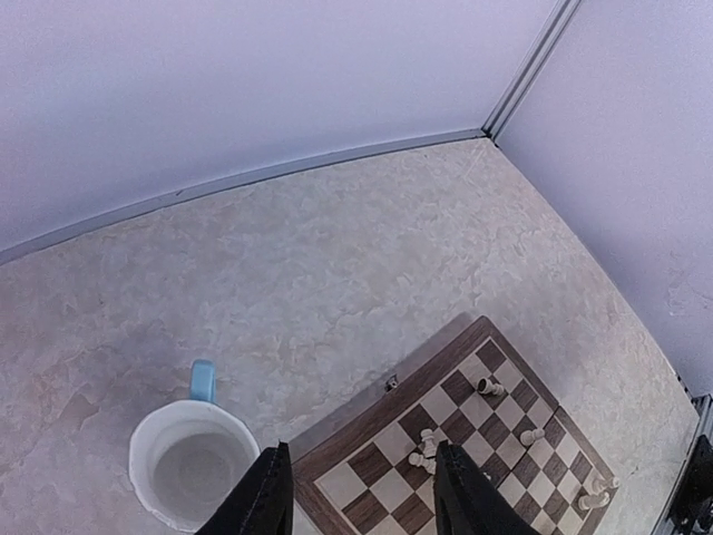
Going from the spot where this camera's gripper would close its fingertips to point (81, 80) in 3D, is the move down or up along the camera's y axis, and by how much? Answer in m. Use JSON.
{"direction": "up", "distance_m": 0.222}

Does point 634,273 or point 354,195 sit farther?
point 634,273

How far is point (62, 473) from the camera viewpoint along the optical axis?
0.784 feet

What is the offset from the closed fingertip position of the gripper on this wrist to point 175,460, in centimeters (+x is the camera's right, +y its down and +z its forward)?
(-14.7, 10.3, 17.2)

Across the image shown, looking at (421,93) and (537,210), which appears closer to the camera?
(421,93)

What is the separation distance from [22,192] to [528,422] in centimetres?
60.0

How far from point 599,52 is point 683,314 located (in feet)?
1.681

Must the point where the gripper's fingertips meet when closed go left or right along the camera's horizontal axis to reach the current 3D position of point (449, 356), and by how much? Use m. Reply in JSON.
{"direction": "right", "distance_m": 0.094}

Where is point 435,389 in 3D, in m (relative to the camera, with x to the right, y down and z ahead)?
(0.076, 0.119, 0.370)

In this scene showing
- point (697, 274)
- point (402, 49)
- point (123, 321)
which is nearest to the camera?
point (123, 321)

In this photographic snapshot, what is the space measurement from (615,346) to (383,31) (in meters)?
0.569

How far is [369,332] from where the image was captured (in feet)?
1.356

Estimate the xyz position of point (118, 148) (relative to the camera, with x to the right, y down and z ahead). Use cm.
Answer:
(-25.9, -12.9, 36.0)

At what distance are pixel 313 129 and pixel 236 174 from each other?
0.405 feet

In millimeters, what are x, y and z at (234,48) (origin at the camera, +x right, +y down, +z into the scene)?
(-127, -226, 349)

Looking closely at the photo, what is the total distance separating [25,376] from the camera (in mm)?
269

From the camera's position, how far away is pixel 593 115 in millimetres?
606

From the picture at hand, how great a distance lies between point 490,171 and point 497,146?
162 millimetres

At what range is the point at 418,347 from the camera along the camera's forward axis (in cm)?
42.0

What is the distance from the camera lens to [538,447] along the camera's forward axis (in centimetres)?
36.1

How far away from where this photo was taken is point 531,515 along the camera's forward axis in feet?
1.031

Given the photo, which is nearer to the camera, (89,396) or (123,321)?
(89,396)

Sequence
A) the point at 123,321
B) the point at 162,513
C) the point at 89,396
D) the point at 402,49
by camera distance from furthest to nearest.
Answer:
the point at 402,49 → the point at 123,321 → the point at 89,396 → the point at 162,513

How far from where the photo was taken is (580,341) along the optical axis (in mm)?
503

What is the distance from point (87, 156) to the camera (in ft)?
1.111

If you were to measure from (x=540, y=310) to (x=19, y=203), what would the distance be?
0.669 metres

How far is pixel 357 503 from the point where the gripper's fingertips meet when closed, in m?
0.241
